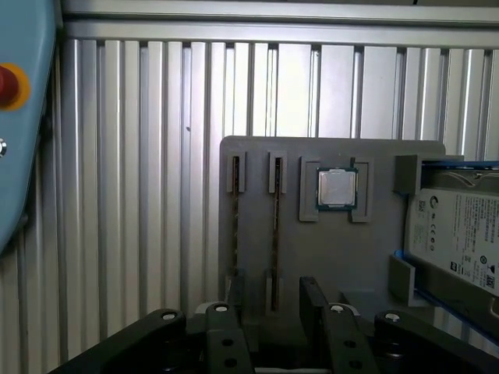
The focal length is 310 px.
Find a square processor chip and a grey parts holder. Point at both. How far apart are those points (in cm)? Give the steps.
Square processor chip: at (337, 186), depth ≈ 26.9 cm
Grey parts holder: at (344, 248), depth ≈ 28.4 cm
Gap across the image ≈ 5.8 cm
Depth gap = 28.4 - 26.9 = 1.5 cm
Straight-line distance = sqrt(gap across the image^2 + depth gap^2) = sqrt(5.8^2 + 1.5^2) = 6.0 cm
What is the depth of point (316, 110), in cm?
28.2
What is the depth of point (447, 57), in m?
0.281
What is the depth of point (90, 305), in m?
0.297
